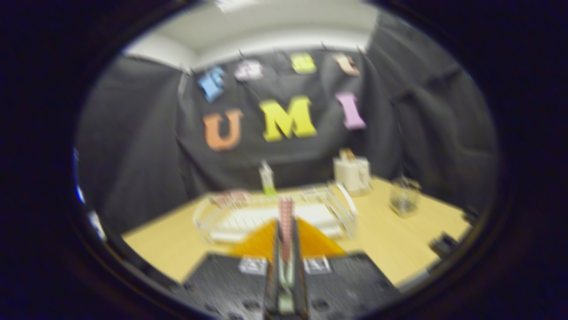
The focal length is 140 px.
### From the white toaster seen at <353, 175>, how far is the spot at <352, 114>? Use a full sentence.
The white toaster seen at <353, 175> and the spot at <352, 114> are 58.9 centimeters apart.

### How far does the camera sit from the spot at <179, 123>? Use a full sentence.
The photo places the spot at <179, 123> at a depth of 92.3 centimeters.

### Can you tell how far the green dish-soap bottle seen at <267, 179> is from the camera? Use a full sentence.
The camera is separated from the green dish-soap bottle seen at <267, 179> by 69.9 centimeters.

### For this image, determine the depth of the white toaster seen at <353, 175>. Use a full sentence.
From the lens, the white toaster seen at <353, 175> is about 59.8 centimeters away.

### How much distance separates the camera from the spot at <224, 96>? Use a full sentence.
Seen from the camera, the spot at <224, 96> lies at a depth of 94.5 centimeters.

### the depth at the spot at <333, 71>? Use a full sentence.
The estimated depth of the spot at <333, 71> from the camera is 90.8 centimeters.

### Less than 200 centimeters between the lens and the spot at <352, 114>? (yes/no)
yes

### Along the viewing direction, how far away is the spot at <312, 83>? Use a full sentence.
The depth of the spot at <312, 83> is 92.9 centimeters.

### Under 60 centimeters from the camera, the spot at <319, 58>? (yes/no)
no

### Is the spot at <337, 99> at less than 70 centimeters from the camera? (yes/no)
no

